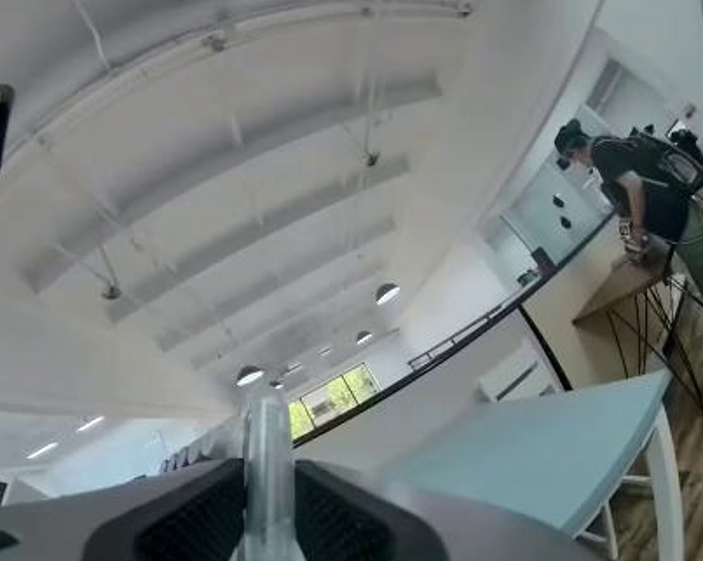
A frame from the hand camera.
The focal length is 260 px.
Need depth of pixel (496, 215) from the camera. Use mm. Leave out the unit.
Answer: 5056
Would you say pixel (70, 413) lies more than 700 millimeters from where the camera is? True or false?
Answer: True
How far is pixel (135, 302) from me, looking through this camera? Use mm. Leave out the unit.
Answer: 2779
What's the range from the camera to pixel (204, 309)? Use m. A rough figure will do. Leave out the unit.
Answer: 3.91
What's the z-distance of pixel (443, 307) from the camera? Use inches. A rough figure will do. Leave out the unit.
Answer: 225
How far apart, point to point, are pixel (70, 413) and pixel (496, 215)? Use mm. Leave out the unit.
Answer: 7080
